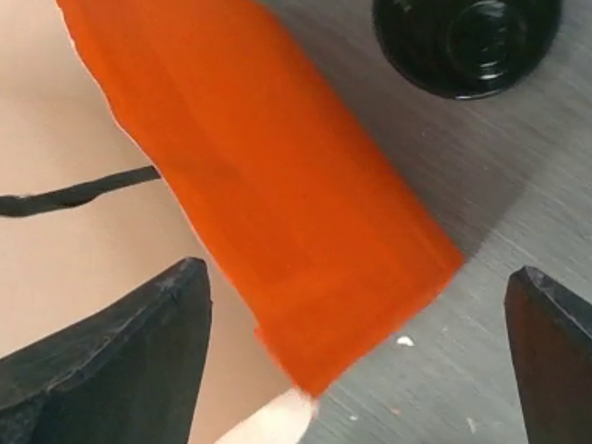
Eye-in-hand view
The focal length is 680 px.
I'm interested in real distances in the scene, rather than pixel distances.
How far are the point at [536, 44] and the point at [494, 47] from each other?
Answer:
around 4.1 centimeters
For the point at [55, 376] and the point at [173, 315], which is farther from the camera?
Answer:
the point at [173, 315]
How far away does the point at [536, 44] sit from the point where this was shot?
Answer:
around 30.2 centimeters
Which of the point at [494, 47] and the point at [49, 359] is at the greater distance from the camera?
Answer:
the point at [494, 47]
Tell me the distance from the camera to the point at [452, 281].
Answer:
around 41.4 centimeters
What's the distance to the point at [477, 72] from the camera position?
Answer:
around 33.4 centimeters
